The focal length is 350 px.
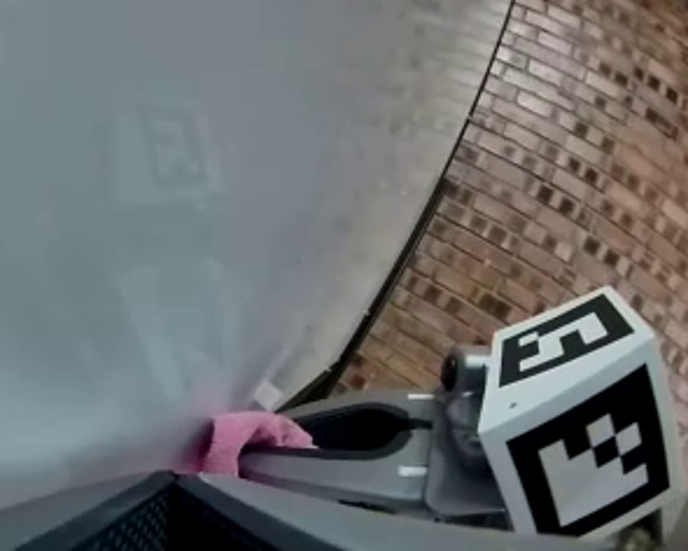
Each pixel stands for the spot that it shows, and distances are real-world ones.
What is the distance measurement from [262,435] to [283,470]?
0.079 feet

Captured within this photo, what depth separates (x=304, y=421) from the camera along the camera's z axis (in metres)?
0.196

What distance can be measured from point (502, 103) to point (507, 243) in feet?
1.420

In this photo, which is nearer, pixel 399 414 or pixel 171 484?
pixel 171 484

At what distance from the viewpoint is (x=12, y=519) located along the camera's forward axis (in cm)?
4.2

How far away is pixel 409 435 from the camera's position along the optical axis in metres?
0.164

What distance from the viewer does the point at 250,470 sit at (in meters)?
0.152

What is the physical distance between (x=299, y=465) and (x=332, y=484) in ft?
0.062

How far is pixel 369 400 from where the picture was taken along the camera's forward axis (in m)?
0.198

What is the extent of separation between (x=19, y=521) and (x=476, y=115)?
130.3cm

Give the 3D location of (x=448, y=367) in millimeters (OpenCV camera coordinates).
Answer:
(52, 43, 174)

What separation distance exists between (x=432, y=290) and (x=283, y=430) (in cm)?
103.3

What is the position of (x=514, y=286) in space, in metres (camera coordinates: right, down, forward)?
(0.525, 0.028, 1.118)

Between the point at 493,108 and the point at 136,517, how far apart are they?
1.305 metres

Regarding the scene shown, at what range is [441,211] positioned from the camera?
3.761 feet

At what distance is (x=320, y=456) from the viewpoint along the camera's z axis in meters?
0.153

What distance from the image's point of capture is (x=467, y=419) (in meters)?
0.149

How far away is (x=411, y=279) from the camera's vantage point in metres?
1.168

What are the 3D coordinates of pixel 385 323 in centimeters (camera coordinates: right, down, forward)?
(13.8, 15.4, 118.8)
